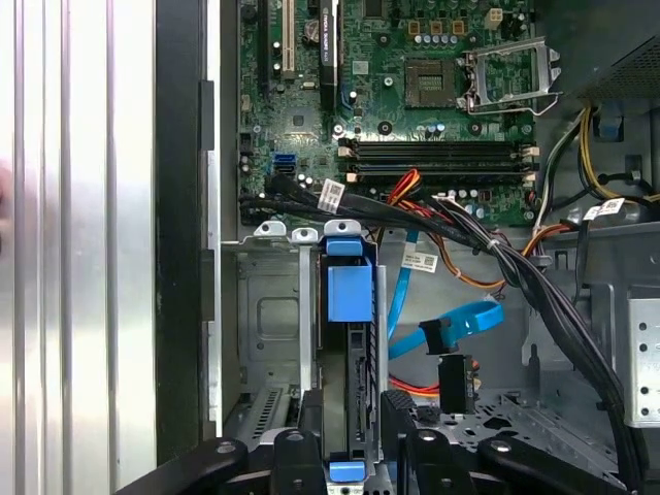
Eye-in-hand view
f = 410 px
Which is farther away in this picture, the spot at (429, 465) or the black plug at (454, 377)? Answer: black plug at (454, 377)
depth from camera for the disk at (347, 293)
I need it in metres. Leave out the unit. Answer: 0.194
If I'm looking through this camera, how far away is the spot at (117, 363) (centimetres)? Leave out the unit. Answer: 35.0
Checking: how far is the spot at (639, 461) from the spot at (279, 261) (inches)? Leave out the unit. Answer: 10.3
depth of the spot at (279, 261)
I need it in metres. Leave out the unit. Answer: 0.346
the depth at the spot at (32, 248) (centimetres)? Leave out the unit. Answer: 35.0
